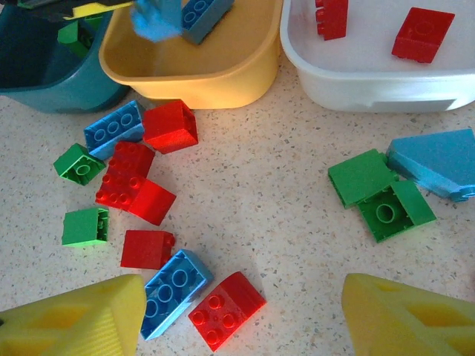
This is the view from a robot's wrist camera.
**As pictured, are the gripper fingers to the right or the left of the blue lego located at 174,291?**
right

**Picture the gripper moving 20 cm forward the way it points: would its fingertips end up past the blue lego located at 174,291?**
yes

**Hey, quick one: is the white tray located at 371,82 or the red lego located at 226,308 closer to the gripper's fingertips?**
the red lego

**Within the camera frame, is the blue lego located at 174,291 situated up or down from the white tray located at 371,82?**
down

